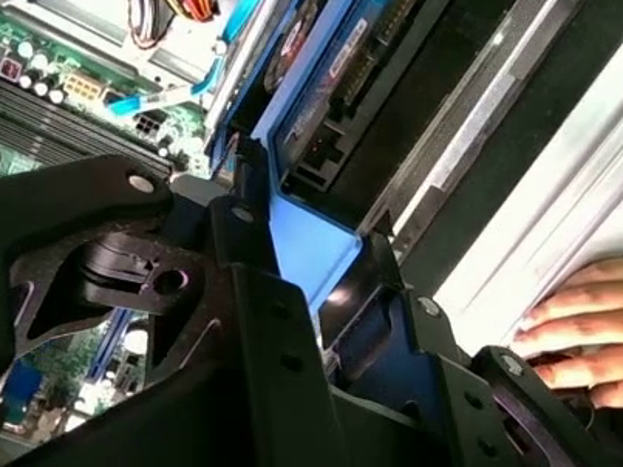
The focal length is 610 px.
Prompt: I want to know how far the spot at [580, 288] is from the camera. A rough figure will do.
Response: Roughly 0.43 m.

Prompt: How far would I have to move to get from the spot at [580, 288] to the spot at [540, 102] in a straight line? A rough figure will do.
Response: Approximately 0.26 m.

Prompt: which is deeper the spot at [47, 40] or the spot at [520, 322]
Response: The spot at [520, 322] is the more distant one.

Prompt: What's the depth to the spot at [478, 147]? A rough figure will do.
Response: That's 0.22 m.

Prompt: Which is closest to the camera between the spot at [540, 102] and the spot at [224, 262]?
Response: Closer: the spot at [224, 262]

